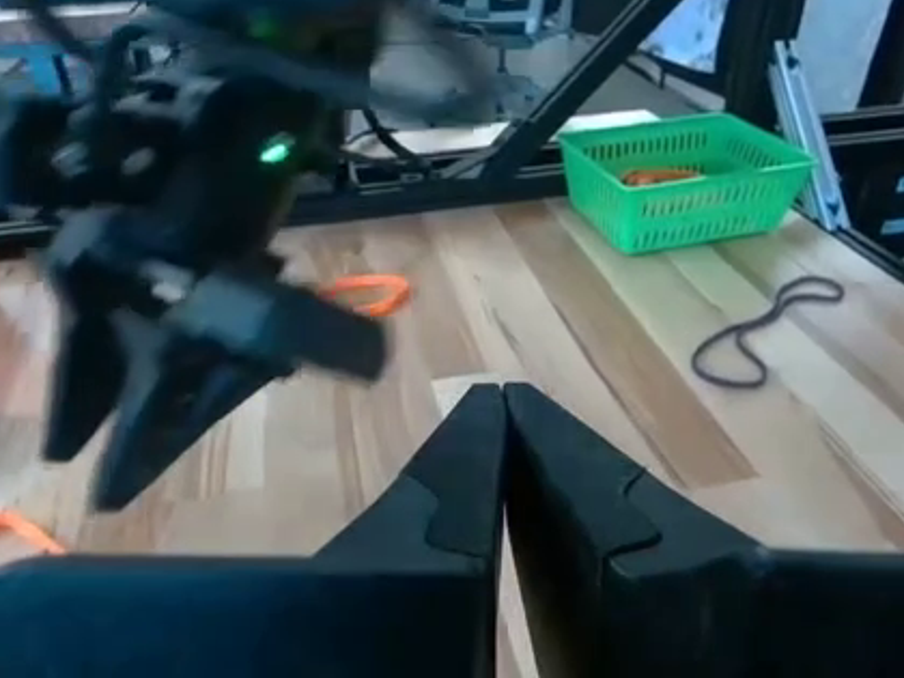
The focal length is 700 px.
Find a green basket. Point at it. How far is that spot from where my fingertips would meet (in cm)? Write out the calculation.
Where the fingertips would meet: pixel (508, 418), depth ≈ 11.0 cm
Green basket: pixel (676, 214), depth ≈ 46.9 cm
Forward = object depth - fingertip depth = 46.9 - 11.0 = 35.9 cm
Right of the fingertips ≈ 14.7 cm
Down from the fingertips ≈ -7.4 cm
Total distance = √(forward² + right² + down²) = √(35.9² + 14.7² + (-7.4)²) = 39.5 cm
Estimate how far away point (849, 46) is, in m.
2.450
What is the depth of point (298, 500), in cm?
30.9
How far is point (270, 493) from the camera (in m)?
0.312
